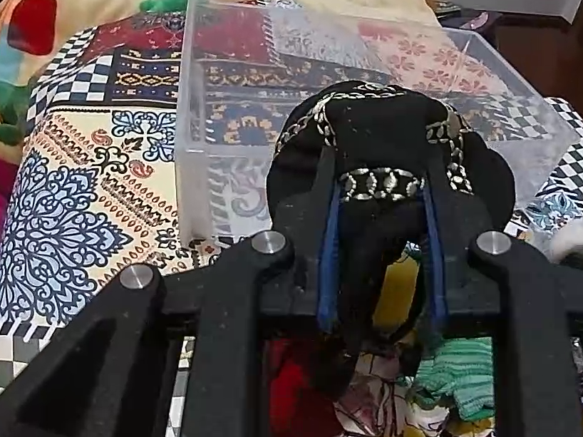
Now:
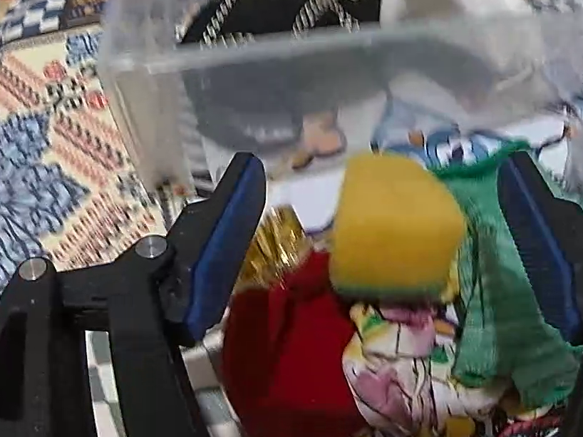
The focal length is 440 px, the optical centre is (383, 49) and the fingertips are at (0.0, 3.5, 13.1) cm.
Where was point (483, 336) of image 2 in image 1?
[434, 365]
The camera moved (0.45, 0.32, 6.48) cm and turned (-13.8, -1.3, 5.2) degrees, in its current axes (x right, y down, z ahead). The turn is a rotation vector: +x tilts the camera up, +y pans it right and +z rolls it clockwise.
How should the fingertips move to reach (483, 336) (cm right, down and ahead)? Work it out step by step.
Same point in image 1: (434, 365)
Lens distortion: too large to triangulate
Depth by eye ≈ 11.8 cm
Right of the camera ≈ 3.3 cm
Down from the camera ≈ 9.4 cm
From the fingertips = (right, down, depth) − fingertips = (3.3, 9.4, 11.8) − (0.0, 3.5, 13.1) = (3.3, 5.9, -1.3) cm
If I closed now, would that point be between the fingertips? no
